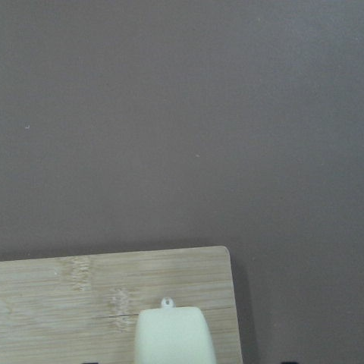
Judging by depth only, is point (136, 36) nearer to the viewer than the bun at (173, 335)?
no
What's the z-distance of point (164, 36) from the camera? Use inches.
10.2
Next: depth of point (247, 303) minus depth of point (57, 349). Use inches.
1.2
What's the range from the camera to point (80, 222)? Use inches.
8.6
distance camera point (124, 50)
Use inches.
10.0
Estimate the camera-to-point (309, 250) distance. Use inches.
8.9
